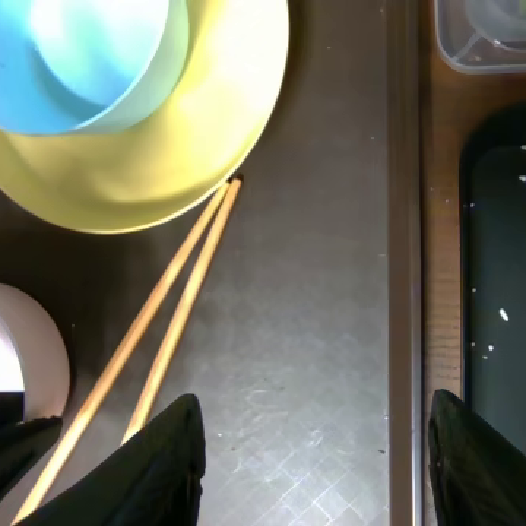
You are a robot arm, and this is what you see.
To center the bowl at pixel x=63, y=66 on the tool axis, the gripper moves 0.134 meters to the left and 0.061 meters up.
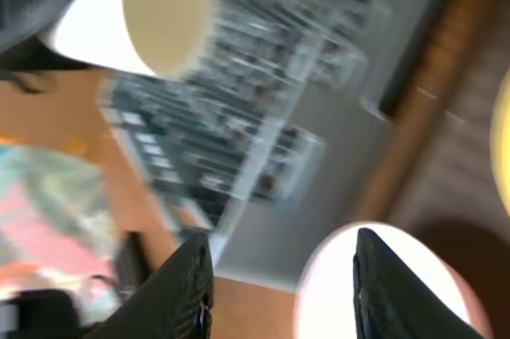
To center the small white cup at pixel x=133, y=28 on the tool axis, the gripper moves 0.070 meters to the left and 0.018 meters up.
